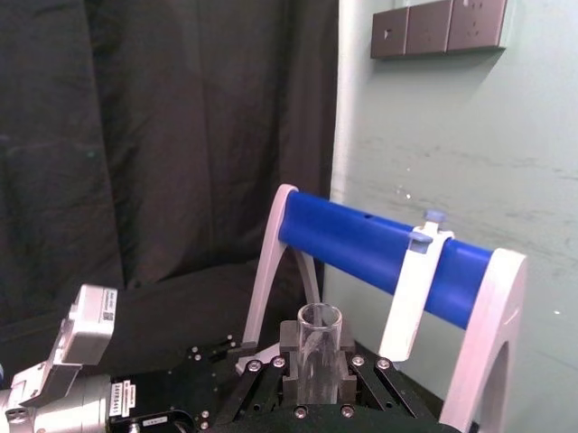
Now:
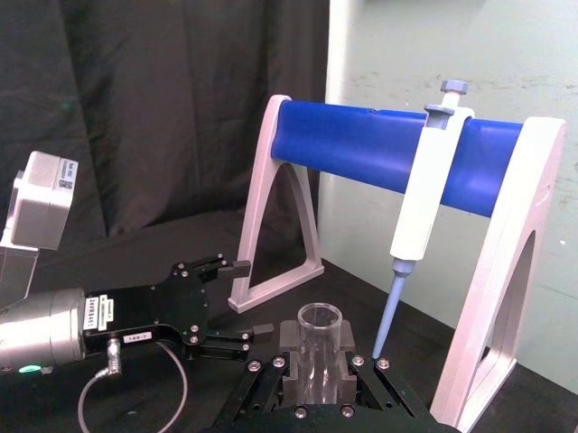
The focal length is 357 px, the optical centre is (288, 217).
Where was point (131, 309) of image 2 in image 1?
[150, 395]
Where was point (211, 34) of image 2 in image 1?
[228, 108]
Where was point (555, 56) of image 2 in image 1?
[542, 142]
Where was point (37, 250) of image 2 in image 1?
[81, 365]
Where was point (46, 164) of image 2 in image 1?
[94, 298]
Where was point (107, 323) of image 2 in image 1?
[130, 409]
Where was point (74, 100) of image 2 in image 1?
[103, 171]
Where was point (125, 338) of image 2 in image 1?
[145, 422]
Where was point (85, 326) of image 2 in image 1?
[111, 412]
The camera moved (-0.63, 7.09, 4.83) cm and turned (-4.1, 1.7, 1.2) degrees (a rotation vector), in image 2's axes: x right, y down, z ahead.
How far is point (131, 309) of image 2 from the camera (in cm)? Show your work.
In image 1: (150, 395)
Lens distortion: small
With the camera's turn undone = (150, 395) rotated by (4.1, -1.7, -1.2) degrees = (146, 369)
Parallax in y = 369 − 309 = 60 px
Pixels from centre = 369 − 217 = 152 px
Depth = (focal length × move down − pixels from centre × move ahead) / parallax = (357 × 7.09 − 152 × 4.83) / 60 = (2531.13 − 734.16) / 60 = 1796.97 / 60 = 29.9 cm
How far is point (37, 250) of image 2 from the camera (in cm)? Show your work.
In image 1: (81, 365)
Lens distortion: small
With the camera's turn undone = (81, 365) rotated by (4.1, -1.7, -1.2) degrees = (75, 342)
Parallax in y = 342 − 250 = 92 px
Pixels from centre = 342 − 217 = 125 px
Depth = (focal length × move down − pixels from centre × move ahead) / parallax = (357 × 7.09 − 125 × 4.83) / 92 = (2531.13 − 603.75) / 92 = 1927.38 / 92 = 20.9 cm
